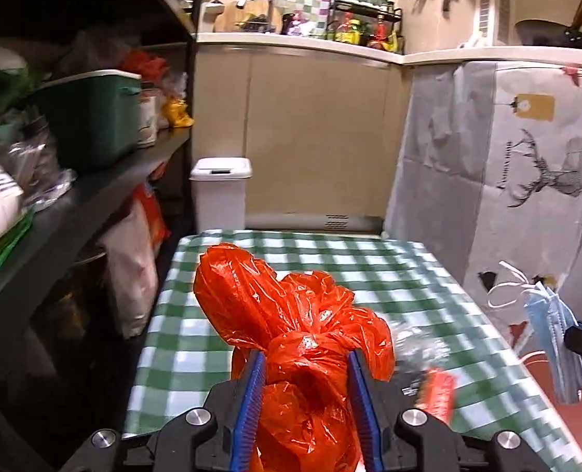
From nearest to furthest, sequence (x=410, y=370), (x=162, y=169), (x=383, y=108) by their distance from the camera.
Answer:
(x=410, y=370)
(x=162, y=169)
(x=383, y=108)

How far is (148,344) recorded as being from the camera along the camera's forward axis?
327 mm

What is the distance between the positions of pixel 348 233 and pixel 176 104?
922 millimetres

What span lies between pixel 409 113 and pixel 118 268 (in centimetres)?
112.7

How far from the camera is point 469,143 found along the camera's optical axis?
29.87 inches

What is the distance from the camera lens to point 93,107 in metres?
0.394

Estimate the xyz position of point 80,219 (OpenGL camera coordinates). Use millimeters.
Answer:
(-227, 25, -291)

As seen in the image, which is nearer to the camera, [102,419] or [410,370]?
[410,370]

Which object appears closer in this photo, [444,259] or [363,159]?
[444,259]

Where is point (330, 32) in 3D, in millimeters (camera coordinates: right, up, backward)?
(196, 1121, -1478)

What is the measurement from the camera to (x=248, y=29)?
4.391ft

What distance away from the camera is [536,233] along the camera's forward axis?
55.0 centimetres

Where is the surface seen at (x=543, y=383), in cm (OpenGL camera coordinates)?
(45.0, -24.7, -38.8)

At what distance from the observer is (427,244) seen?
0.997 meters

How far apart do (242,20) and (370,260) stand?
4.577ft

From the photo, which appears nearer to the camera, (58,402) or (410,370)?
(410,370)

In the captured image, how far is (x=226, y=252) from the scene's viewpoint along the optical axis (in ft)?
0.493

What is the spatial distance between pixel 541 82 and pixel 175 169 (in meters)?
1.172

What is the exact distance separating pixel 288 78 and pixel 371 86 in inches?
13.17

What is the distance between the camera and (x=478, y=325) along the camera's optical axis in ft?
1.317

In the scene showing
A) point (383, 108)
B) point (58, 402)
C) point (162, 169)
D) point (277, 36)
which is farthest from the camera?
point (383, 108)

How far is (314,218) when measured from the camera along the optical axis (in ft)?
4.585

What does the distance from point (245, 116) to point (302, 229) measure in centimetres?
54.7
